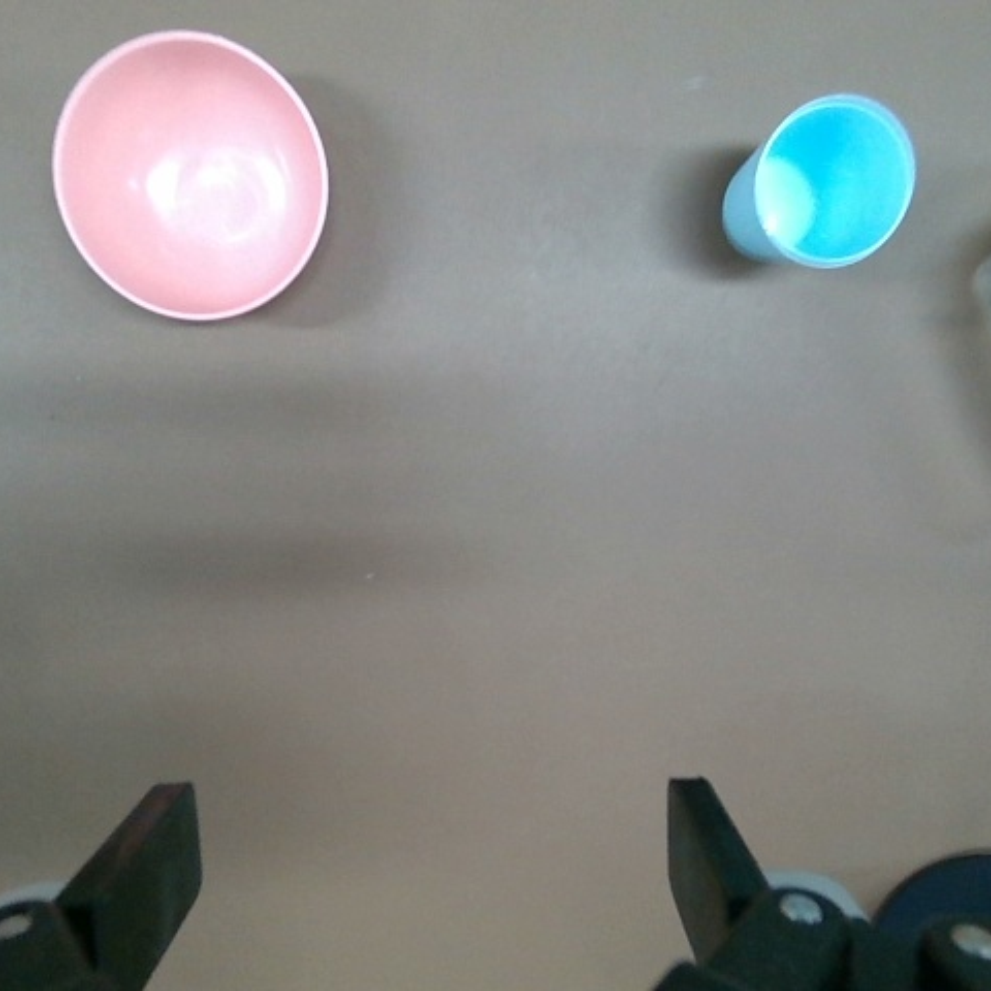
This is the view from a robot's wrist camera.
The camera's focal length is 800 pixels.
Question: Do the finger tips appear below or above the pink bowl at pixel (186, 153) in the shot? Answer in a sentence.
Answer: The finger tips appear below the pink bowl at pixel (186, 153) in the shot.

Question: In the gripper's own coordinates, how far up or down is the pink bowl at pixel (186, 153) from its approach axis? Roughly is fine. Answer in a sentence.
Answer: The gripper's vertical error to the pink bowl, expressed in its own frame, is 212 millimeters up.

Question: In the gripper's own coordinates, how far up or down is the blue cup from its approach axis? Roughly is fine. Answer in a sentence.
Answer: The gripper's vertical error to the blue cup, expressed in its own frame, is 195 millimeters up.

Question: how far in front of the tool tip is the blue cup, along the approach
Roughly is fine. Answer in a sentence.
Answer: Depth-wise, along the approach, the blue cup lies in front of the fingers by 303 millimeters.

